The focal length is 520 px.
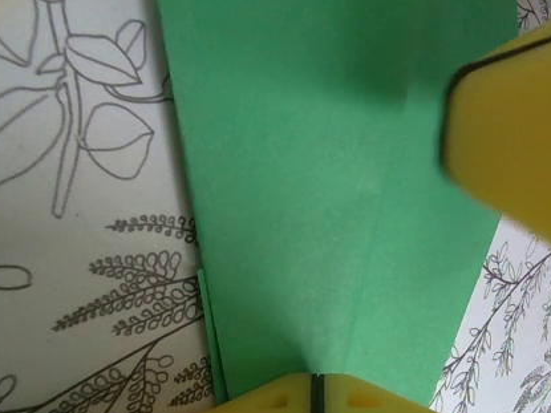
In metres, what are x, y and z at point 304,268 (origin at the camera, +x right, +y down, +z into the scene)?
(0.005, 0.011, 0.088)

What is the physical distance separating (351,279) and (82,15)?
2.40 inches

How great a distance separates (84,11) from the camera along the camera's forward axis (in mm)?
62

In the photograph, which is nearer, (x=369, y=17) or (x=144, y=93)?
(x=144, y=93)

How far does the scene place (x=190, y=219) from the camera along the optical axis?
0.075 meters

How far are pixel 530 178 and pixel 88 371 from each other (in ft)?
0.197

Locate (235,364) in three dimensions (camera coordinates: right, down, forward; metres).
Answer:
(-0.006, 0.025, 0.082)

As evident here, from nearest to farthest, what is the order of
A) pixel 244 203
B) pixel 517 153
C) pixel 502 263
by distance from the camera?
pixel 517 153
pixel 244 203
pixel 502 263

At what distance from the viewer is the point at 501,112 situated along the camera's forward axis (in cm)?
6.0

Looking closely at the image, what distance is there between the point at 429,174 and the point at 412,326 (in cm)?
3.4

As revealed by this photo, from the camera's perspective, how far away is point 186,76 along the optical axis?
7.1cm

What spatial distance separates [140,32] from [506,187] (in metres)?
0.050

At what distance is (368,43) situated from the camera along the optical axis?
0.092 m

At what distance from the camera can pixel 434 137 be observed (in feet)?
0.357

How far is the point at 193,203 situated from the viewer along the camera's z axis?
75 mm

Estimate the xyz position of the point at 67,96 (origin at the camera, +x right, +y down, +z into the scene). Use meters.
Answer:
(-0.024, -0.013, 0.062)

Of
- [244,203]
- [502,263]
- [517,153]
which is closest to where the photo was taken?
[517,153]

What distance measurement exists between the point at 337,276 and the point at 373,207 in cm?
1.5

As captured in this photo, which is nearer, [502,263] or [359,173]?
[359,173]

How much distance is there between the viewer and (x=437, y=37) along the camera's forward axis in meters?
0.106

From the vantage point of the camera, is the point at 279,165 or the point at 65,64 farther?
the point at 279,165

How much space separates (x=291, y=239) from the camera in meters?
0.085
